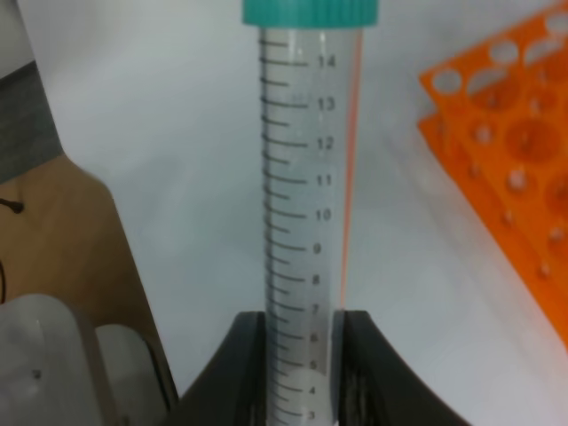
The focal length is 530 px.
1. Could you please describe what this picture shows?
A clear graduated tube with a teal cap is positioned between two dark gripper fingers above a white surface, with an orange perforated rack to the right.
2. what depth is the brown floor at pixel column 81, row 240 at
95.2 cm
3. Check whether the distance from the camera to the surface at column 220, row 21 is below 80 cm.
yep
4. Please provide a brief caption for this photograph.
Graduated tube between gripper fingers
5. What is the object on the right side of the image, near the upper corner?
It is an orange rack with round holes in it.
